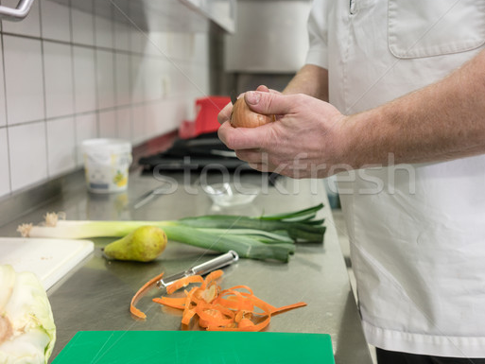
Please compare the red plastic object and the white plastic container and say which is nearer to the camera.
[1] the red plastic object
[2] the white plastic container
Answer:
2
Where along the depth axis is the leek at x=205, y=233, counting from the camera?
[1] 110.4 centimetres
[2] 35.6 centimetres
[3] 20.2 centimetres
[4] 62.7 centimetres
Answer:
1
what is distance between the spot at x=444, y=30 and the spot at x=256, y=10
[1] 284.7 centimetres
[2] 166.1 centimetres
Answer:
2
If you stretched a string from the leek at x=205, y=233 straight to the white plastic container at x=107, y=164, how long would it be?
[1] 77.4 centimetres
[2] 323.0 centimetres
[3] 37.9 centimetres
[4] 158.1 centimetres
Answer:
3
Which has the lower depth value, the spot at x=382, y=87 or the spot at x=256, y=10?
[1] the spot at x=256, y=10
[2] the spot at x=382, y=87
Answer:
2
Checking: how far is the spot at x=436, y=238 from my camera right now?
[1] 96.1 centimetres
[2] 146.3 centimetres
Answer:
1
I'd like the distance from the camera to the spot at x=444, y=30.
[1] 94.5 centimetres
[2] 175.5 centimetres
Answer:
1
